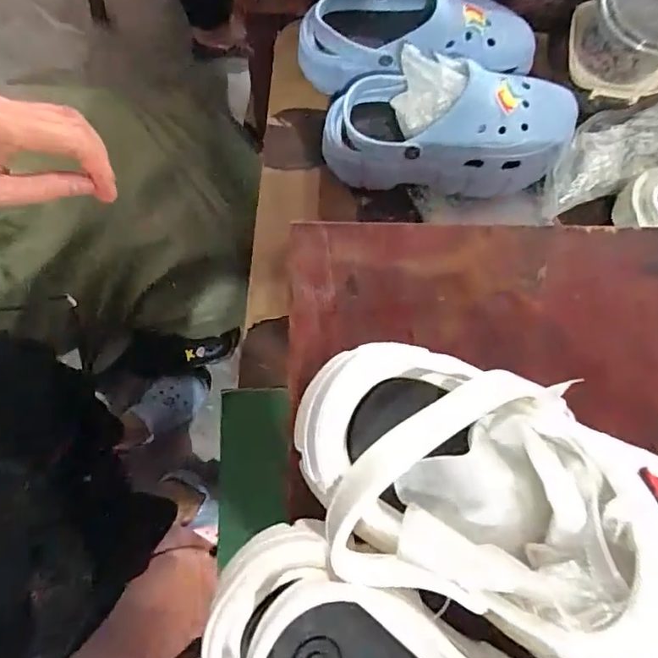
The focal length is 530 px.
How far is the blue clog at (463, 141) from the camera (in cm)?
55.2
